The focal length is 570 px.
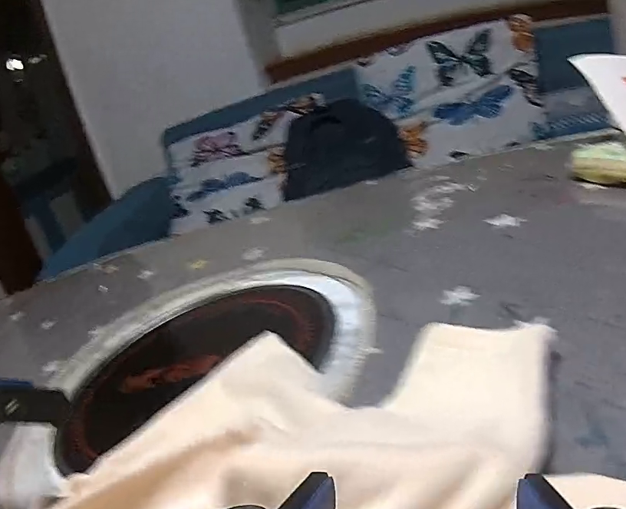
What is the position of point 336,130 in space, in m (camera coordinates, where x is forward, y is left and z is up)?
(1.703, -0.061, 0.374)

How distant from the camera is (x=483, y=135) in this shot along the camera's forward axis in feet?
5.682

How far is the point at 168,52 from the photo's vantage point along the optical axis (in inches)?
83.74

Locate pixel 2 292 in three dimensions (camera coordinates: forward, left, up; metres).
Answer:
(2.669, 1.636, -0.130)

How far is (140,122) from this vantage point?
7.380 ft

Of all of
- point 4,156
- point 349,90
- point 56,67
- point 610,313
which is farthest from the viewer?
point 4,156

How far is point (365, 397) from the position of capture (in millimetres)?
305

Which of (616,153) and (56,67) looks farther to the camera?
(56,67)

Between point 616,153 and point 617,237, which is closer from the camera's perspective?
point 617,237

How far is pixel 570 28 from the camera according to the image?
5.699ft

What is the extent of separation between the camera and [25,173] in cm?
376.3

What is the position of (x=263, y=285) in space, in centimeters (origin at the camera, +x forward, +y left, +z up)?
(50.6, 4.4, -2.6)

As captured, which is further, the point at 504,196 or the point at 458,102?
the point at 458,102

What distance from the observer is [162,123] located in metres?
2.247

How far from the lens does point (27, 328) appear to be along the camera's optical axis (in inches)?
26.14

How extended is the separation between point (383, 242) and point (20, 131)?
4103 mm

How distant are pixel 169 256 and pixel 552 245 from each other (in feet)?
1.494

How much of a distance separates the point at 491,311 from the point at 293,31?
245.2 centimetres

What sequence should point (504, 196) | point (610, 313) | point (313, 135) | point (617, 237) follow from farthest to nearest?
point (313, 135) → point (504, 196) → point (617, 237) → point (610, 313)

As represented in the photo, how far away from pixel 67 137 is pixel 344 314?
4181mm

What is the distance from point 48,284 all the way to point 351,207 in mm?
498

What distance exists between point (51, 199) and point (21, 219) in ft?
2.018

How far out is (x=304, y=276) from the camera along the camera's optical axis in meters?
0.488
